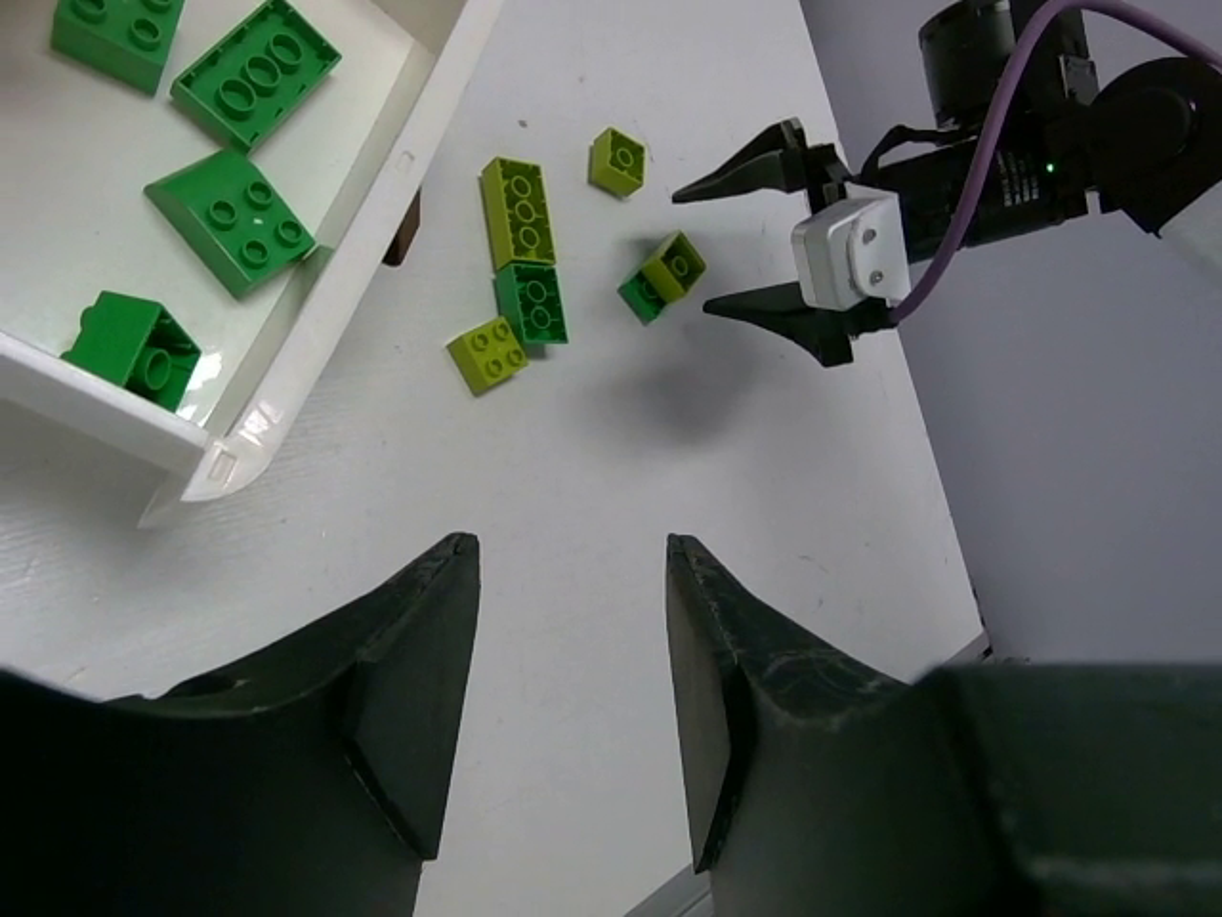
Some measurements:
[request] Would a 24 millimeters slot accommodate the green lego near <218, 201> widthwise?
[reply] no
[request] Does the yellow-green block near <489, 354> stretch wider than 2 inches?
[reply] no
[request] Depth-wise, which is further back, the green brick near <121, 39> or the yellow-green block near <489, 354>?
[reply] the yellow-green block
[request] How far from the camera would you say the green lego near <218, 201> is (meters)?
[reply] 0.256 meters
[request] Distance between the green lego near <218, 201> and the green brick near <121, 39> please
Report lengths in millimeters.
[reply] 59 millimeters
